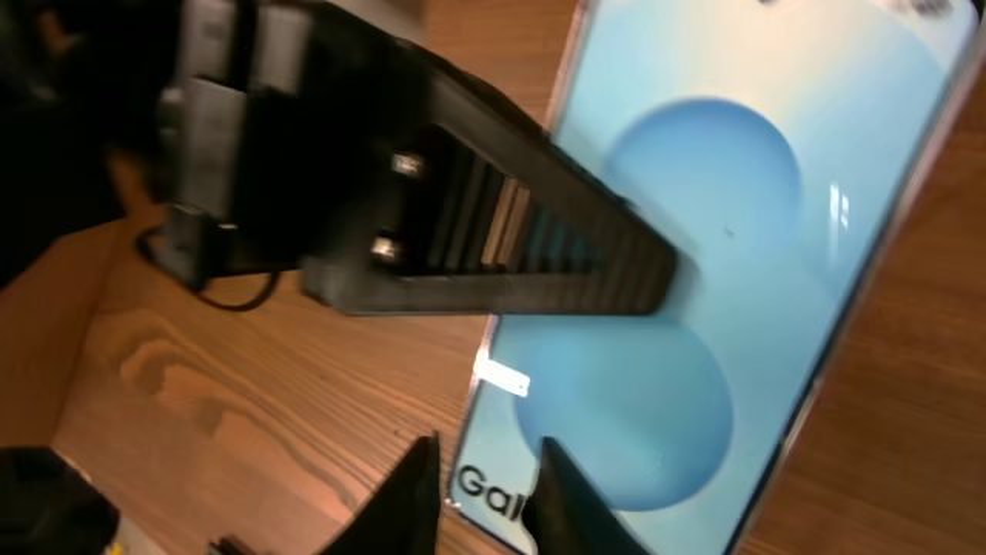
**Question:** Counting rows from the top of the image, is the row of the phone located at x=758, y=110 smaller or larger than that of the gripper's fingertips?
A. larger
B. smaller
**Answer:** B

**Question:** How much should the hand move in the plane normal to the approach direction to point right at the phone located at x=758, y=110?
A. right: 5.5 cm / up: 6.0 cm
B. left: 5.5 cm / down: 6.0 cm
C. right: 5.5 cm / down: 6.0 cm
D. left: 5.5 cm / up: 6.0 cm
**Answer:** A

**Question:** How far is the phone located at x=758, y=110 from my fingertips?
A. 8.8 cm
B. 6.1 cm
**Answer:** A

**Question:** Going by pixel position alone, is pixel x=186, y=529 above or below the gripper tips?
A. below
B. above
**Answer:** A

